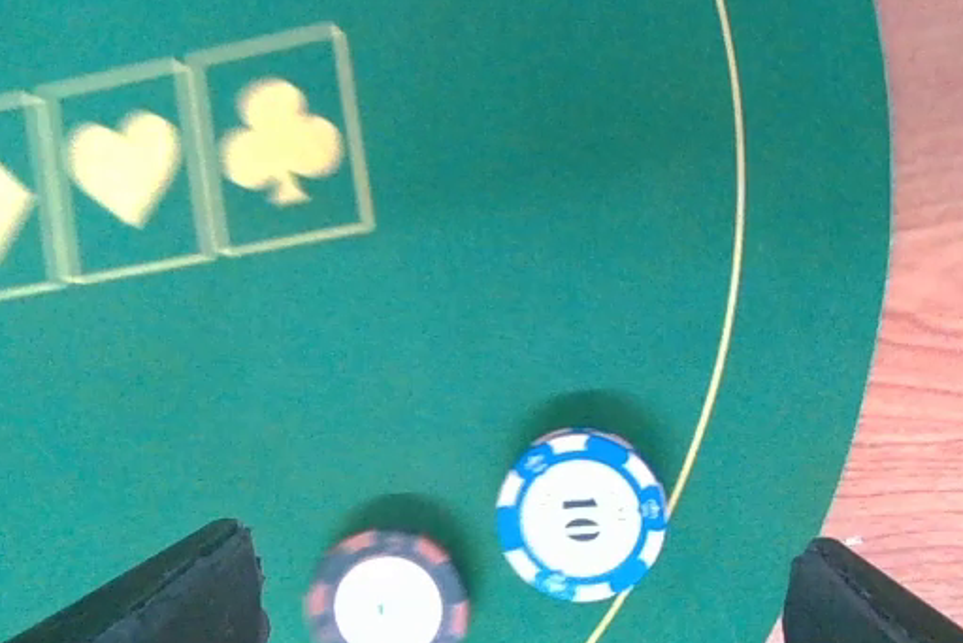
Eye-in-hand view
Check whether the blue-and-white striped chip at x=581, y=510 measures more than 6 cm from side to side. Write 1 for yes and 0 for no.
0

